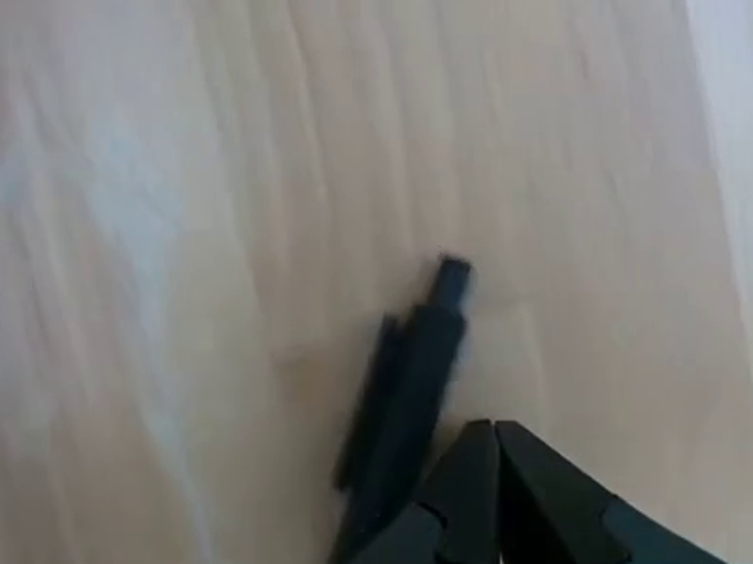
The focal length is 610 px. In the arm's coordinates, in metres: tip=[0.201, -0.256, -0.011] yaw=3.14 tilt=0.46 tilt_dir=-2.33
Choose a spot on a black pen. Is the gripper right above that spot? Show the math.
Black pen: at (395, 397)
Where the gripper would land: (485, 440)
Offset right in the image ~ -0.021 m
Offset up in the image ~ 0.011 m
Image right, in the arm's axes = (cos(yaw), sin(yaw)) = (cos(3.14), sin(3.14)) = (-1.000, 0.002)
Image up, in the arm's axes = (-sin(yaw), cos(yaw)) = (-0.002, -1.000)
Move = offset right * image right + offset up * image up = -0.021 * (-1.000, 0.002) + 0.011 * (-0.002, -1.000) = (0.021, -0.011) m
Target = tip + move = (0.201, -0.256) + (0.021, -0.011) = (0.222, -0.267) m
Length of the move = sqrt(0.021**2 + (-0.011)**2) = 0.024 m
Lined up (within 0.02 m)? 0.024 >= 0.02, so no
